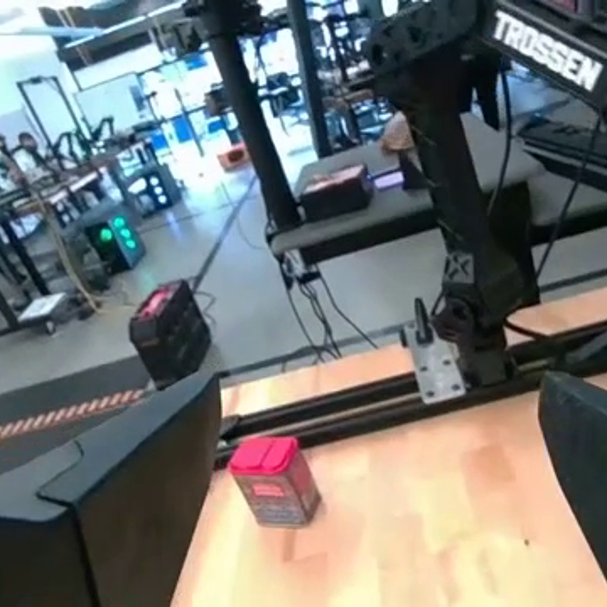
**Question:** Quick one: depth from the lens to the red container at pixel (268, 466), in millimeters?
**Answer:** 520 mm

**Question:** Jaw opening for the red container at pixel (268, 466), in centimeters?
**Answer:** 7.0 cm

